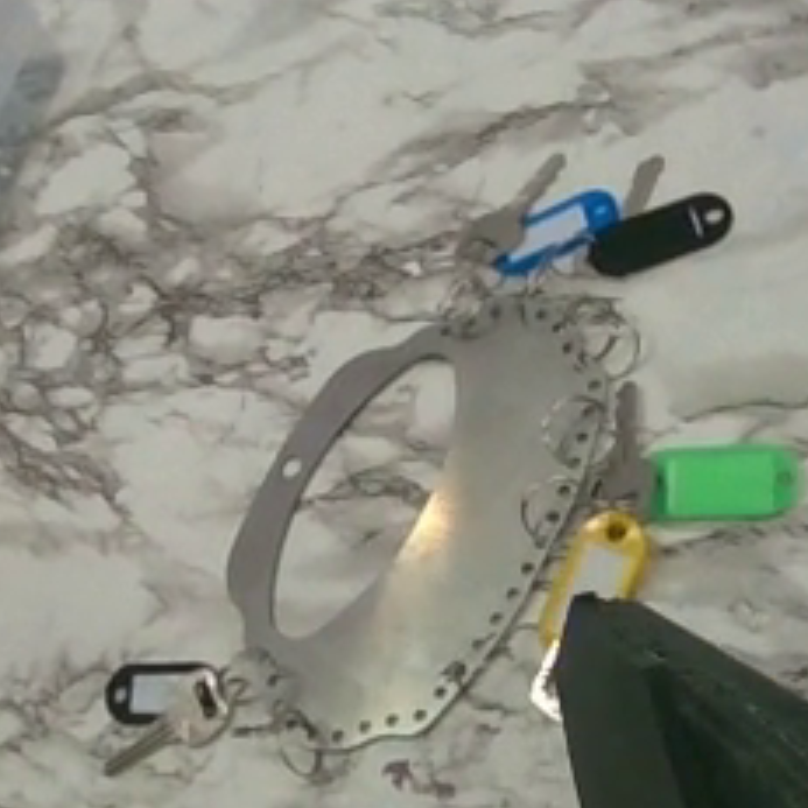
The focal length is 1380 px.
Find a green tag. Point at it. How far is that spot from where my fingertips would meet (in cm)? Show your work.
Where the fingertips would meet: at (173, 641), depth ≈ 14.9 cm
Green tag: at (701, 484), depth ≈ 41.3 cm
Forward = object depth - fingertip depth = 41.3 - 14.9 = 26.4 cm
Right of the fingertips ≈ 14.8 cm
Down from the fingertips ≈ -1.3 cm
Straight-line distance = √(forward² + right² + down²) = √(26.4² + 14.8² + (-1.3)²) = 30.3 cm
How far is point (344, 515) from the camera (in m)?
0.485
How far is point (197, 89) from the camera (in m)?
0.647
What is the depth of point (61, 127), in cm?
68.8
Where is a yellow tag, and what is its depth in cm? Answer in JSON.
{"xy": [610, 554], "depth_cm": 42.0}
